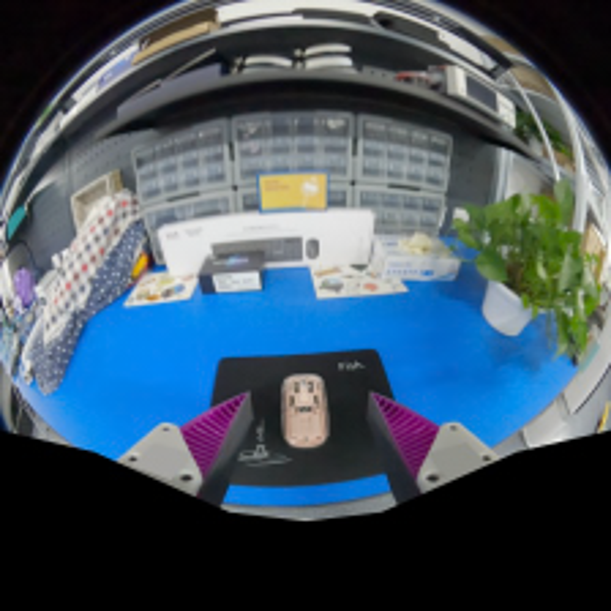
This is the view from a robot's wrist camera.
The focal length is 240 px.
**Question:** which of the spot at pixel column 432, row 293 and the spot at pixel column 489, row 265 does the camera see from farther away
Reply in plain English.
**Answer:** I'd go with the spot at pixel column 432, row 293.

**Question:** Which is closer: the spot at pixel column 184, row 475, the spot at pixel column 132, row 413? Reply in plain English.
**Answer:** The spot at pixel column 184, row 475 is nearer the lens.

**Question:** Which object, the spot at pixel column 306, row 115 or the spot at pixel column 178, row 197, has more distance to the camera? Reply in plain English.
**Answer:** I think the spot at pixel column 178, row 197.

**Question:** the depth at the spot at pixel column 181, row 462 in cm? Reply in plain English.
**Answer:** I'd say 6.9 cm.

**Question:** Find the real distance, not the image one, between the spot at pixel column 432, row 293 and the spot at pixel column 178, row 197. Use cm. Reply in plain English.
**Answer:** About 68.4 cm.

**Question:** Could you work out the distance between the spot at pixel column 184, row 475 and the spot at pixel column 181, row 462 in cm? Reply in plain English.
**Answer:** Straight line: 0.8 cm.

